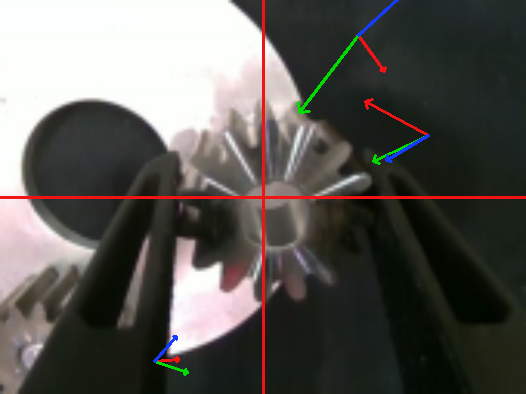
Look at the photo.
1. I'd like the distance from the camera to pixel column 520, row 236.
~173 millimeters
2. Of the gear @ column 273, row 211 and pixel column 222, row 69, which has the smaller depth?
the gear @ column 273, row 211
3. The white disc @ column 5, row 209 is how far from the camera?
~167 millimeters
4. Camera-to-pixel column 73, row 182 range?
~171 millimeters
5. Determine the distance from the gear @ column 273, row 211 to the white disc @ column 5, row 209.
~107 millimeters
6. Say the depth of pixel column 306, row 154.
~107 millimeters
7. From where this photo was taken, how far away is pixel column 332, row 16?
~154 millimeters
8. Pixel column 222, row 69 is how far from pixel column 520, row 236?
~109 millimeters
